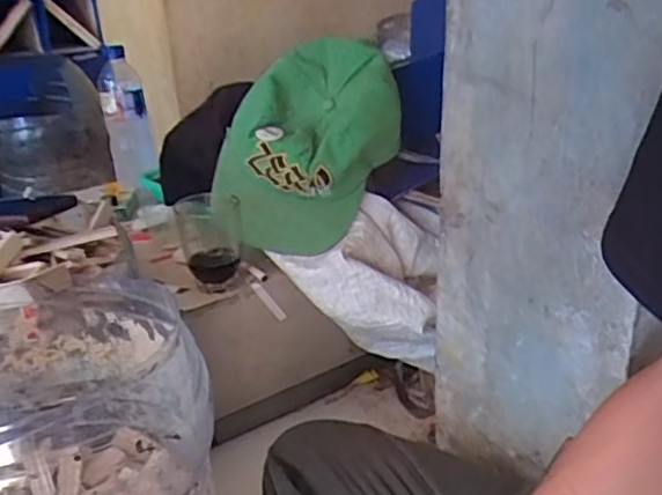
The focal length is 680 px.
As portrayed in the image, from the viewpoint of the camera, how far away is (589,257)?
529mm

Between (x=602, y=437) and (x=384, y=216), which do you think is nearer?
(x=602, y=437)

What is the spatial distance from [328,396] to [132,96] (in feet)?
1.736

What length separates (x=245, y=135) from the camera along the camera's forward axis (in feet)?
2.490

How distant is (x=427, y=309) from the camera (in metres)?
0.747

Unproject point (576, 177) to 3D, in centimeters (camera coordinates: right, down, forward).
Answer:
(19.0, -5.4, 52.2)

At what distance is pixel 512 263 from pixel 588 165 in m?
0.120

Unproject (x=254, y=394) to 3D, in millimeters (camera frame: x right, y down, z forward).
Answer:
(-92, 176, 805)

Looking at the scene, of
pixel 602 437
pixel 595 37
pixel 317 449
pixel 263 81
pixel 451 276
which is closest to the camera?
pixel 602 437

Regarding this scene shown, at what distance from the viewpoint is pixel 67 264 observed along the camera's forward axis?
24.85 inches

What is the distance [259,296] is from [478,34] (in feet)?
1.201

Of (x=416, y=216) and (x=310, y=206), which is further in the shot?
(x=416, y=216)

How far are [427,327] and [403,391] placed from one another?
0.572ft

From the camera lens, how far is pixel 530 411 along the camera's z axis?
2.058 feet

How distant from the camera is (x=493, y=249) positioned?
614 millimetres

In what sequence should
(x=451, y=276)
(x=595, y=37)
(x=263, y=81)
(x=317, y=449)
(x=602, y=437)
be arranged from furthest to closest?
(x=263, y=81) → (x=451, y=276) → (x=317, y=449) → (x=595, y=37) → (x=602, y=437)

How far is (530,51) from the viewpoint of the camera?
1.737 feet

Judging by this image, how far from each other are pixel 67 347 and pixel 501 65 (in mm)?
446

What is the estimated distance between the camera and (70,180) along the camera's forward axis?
1.253m

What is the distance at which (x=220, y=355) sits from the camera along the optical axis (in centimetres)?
75.9

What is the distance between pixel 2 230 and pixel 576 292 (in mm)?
526

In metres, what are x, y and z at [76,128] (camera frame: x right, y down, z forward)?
(-0.459, -0.214, 1.220)
